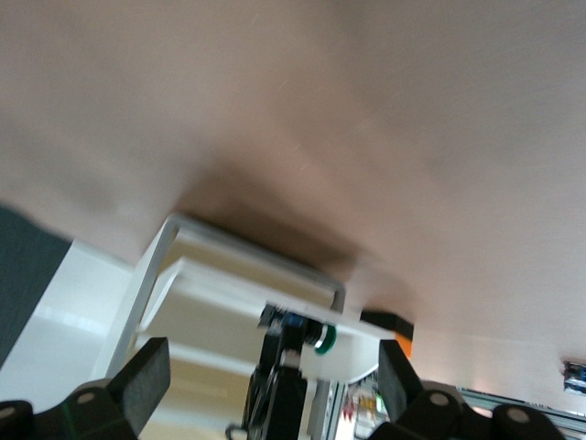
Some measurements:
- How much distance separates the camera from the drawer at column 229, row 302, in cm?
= 45.2
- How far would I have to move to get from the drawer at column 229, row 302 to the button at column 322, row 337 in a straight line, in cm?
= 12.9
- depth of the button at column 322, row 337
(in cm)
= 40.0
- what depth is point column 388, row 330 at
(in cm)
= 61.1
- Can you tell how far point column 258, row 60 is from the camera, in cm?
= 20.8
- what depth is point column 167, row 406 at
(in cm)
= 39.3
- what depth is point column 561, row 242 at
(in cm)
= 29.1
